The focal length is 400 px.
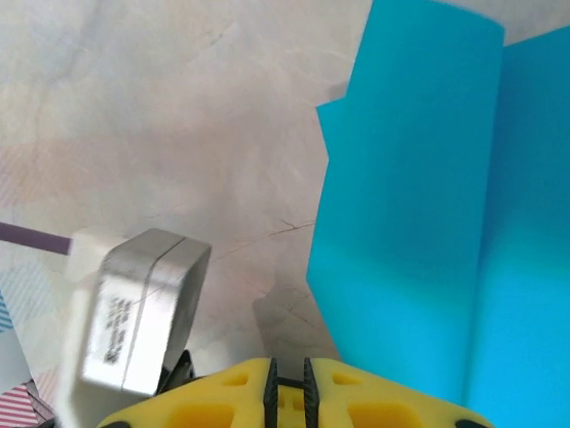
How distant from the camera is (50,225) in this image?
33.8 centimetres

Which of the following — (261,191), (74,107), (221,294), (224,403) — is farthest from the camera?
(74,107)

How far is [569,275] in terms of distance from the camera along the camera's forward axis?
9.6 cm

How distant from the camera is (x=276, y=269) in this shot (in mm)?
173

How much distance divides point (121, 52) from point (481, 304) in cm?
19.6

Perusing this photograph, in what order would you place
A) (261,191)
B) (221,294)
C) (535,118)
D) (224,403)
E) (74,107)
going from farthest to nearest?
(74,107), (221,294), (261,191), (535,118), (224,403)

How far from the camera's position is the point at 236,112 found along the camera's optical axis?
164mm

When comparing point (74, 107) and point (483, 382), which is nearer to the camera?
point (483, 382)

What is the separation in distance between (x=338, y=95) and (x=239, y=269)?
0.310 feet

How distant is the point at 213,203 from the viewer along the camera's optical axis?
7.44 inches

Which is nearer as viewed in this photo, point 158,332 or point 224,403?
point 224,403

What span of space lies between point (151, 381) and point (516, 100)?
0.401 ft

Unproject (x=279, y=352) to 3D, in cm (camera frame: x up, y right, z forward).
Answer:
(-6.5, -0.2, 18.7)

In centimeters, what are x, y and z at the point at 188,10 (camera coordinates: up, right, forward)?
(8.3, -3.9, 16.5)

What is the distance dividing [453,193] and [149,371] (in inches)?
3.81

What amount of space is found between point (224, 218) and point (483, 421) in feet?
0.46

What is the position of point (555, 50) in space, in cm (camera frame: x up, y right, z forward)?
(3.7, 6.2, 9.3)

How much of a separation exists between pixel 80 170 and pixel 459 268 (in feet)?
0.82

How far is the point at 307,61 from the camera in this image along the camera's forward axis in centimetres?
13.6

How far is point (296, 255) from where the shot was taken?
0.16 metres

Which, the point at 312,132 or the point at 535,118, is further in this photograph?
the point at 312,132

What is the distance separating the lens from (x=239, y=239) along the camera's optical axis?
184mm

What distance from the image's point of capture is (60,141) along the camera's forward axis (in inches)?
10.98
